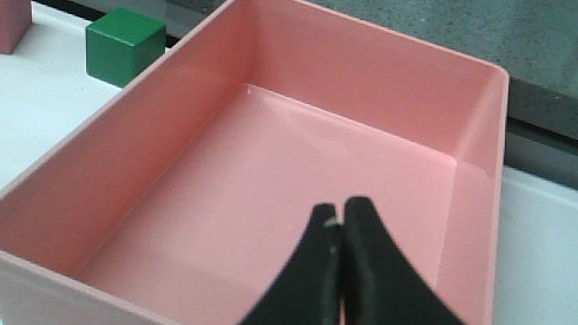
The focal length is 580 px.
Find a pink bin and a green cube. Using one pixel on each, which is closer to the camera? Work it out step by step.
Pink bin: at (133, 246), depth ≈ 37.2 cm
Green cube: at (125, 40), depth ≈ 48.2 cm
Depths: 37.2 < 48.2
Closer: pink bin
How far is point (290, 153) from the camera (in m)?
0.48
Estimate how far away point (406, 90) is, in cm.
50.0
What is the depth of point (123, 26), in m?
0.50
